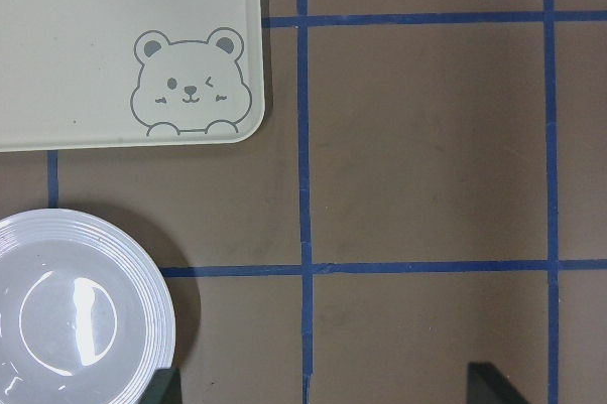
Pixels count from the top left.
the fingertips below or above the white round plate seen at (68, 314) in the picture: Below.
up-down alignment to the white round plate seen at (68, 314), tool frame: 7.8 centimeters down.
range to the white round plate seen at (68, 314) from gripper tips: 36.8 centimeters.
